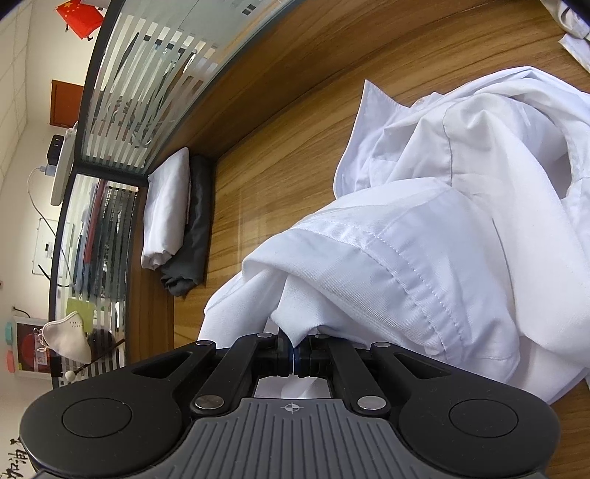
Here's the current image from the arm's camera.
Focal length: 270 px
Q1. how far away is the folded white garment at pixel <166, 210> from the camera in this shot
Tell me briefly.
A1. Looks like 55.0 centimetres.

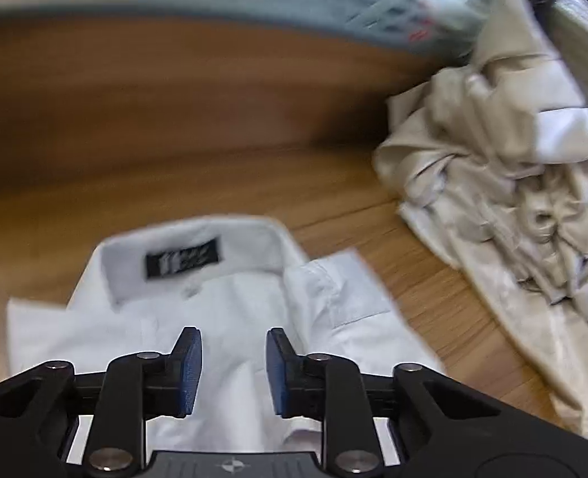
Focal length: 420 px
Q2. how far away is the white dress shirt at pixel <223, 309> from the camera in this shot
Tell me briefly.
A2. Looks like 26.6 centimetres.

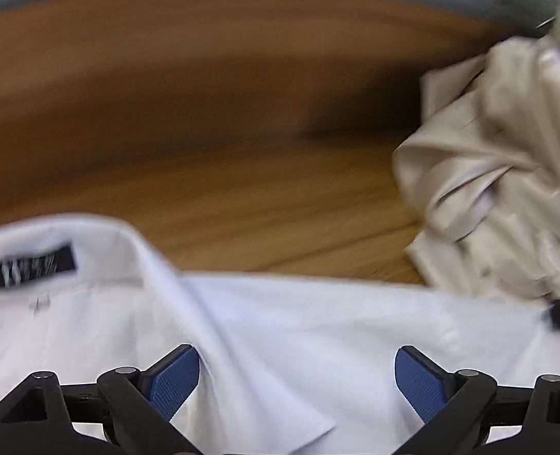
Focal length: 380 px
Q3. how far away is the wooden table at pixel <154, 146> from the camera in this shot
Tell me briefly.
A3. Looks like 25.0 centimetres.

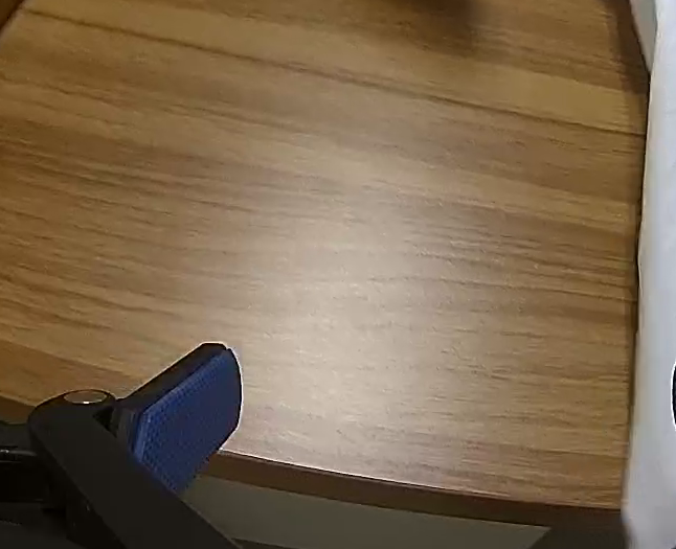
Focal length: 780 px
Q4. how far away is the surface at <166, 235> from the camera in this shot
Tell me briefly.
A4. Looks like 30.7 centimetres.

